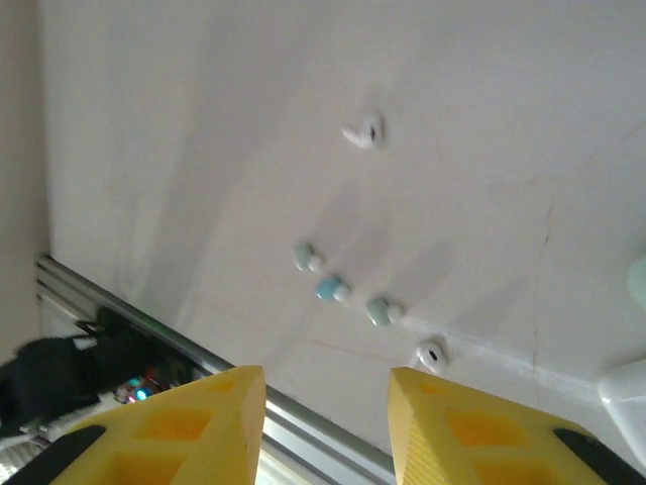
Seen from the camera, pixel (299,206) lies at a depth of 33 centimetres.
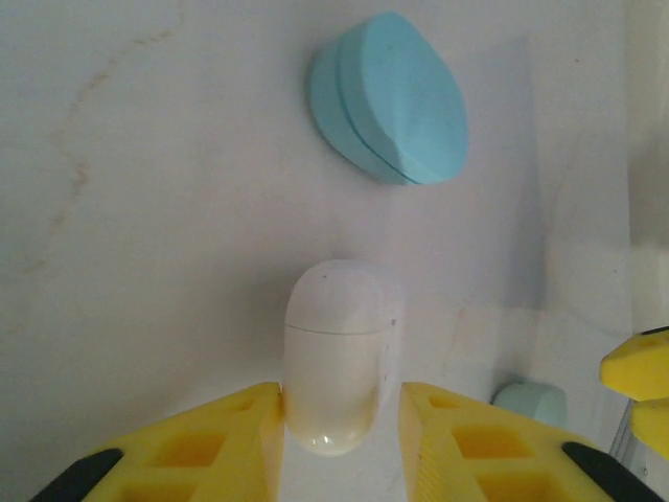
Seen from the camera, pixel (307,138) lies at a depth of 12 centimetres.
